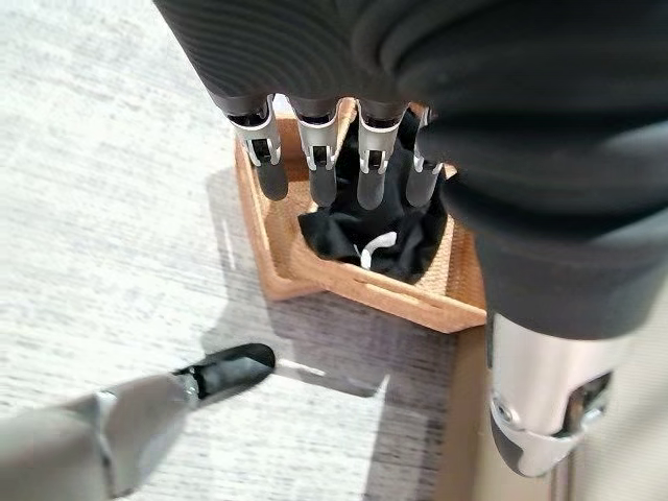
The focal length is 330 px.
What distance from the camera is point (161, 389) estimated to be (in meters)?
0.323

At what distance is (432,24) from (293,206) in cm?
56.7

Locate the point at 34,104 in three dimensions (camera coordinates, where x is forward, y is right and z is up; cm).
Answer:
(52.7, -49.6, 26.8)

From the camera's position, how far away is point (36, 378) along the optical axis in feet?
1.420

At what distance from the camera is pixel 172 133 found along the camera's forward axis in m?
0.588

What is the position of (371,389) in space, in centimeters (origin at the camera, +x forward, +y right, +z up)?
(57.2, 5.4, -21.0)

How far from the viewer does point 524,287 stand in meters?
0.065

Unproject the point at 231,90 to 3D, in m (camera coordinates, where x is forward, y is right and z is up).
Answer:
(0.091, -0.030, 0.050)

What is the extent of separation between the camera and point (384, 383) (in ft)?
1.914

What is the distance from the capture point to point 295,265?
419 millimetres

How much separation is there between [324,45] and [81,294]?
1.826 feet

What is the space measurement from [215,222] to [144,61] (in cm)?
34.5

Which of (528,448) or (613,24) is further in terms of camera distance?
(528,448)

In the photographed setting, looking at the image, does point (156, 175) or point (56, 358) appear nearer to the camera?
point (56, 358)

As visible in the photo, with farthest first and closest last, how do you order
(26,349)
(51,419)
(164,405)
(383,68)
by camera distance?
(26,349) → (164,405) → (51,419) → (383,68)

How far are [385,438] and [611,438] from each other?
321 mm

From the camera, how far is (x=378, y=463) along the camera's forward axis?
541 millimetres

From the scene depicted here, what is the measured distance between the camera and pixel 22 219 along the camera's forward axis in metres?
0.479

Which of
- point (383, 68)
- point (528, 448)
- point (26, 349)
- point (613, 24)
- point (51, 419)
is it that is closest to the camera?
point (613, 24)

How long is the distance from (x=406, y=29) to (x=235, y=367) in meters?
0.499

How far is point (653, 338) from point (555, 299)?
0.389 meters

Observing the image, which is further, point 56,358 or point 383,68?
point 56,358

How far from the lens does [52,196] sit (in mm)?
500
